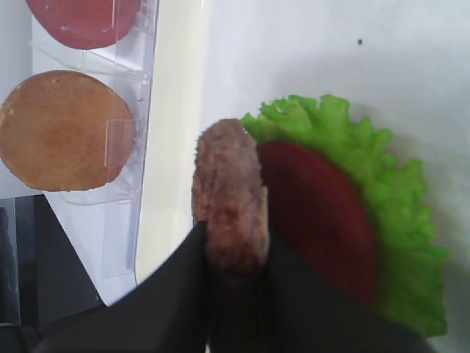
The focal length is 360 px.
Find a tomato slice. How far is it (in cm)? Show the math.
Pixel: (319, 216)
Opposite edges: (259, 148), (378, 274)
Span in the image = √((378 - 259)² + (274 - 148)²) = 173 px
Real span ≈ 6.3 cm
Depth = focal length · real span / span in the image = 360 · 6.3 / 173 = 13.1 cm
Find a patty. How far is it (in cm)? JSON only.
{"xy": [229, 197], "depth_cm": 8.7}
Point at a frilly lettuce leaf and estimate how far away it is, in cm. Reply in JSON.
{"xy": [382, 207], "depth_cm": 11.4}
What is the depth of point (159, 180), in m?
0.240
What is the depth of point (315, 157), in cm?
12.8
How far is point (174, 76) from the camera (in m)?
0.222
